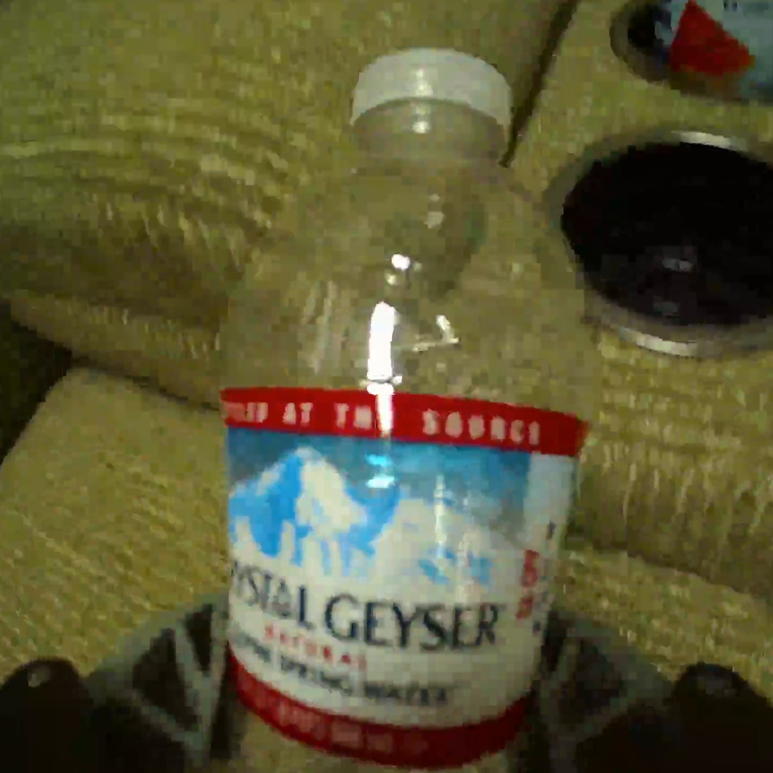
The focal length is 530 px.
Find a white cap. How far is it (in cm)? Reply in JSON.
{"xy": [410, 73], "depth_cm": 9.2}
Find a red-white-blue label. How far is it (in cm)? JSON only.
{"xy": [396, 522], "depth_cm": 7.0}
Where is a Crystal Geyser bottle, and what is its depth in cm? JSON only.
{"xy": [406, 339], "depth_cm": 7.7}
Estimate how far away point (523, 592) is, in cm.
7.7
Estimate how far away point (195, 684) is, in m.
0.083
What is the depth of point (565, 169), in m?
0.199
